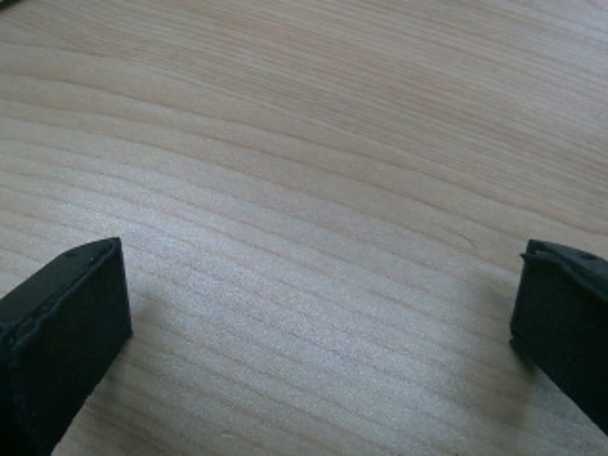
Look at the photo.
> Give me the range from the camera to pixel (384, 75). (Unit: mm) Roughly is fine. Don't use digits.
One hundred thirty-one millimetres.
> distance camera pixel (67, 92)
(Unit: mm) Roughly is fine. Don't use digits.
One hundred twenty-four millimetres.
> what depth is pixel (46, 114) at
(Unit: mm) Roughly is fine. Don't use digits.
One hundred twenty millimetres.
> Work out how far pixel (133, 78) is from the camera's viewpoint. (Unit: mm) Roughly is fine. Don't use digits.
One hundred twenty-seven millimetres.
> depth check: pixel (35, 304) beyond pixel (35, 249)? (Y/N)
N.
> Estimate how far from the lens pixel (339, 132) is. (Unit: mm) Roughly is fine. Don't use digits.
One hundred twenty-one millimetres.
